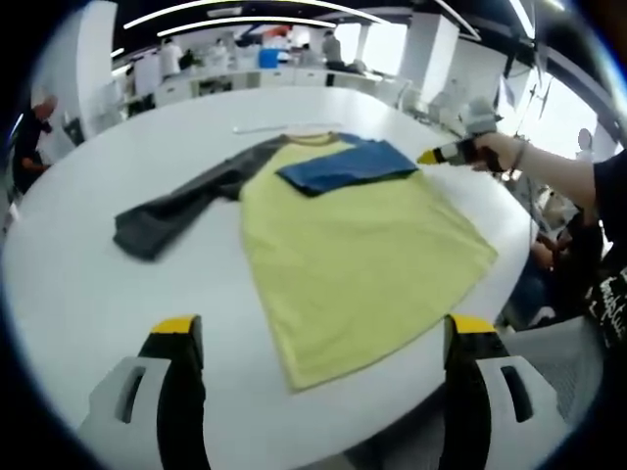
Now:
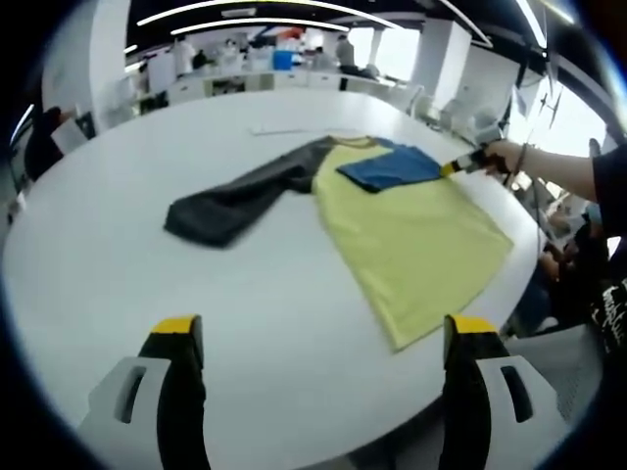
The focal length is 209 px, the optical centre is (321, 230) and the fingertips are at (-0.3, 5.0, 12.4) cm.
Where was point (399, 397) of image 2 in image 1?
[384, 401]
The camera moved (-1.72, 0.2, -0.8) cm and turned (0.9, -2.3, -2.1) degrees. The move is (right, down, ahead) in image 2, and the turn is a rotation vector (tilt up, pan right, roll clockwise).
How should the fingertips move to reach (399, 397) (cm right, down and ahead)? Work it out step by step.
Same point in image 1: (384, 401)
Lens distortion: large, but it has little effect on this depth
With the camera's turn undone = (384, 401) rotated by (-0.9, 2.3, 2.1) degrees = (388, 411)
Disparity in y = 411 - 397 = 14 px
Pixels from centre = 411 - 230 = 181 px
Depth = (focal length · move down - pixels from centre · move ahead) / disparity = (209 · 0.2 - 181 · (-0.8)) / 14 = (41.8 - (-144.8)) / 14 = 186.6 / 14 = 13.3 cm
Right of the camera ≈ 7.0 cm
Down from the camera ≈ 15.1 cm
From the fingertips = (right, down, depth) - fingertips = (7.0, 15.1, 13.3) - (-0.3, 5.0, 12.4) = (7.3, 10.1, 0.9) cm
Between the fingers? no
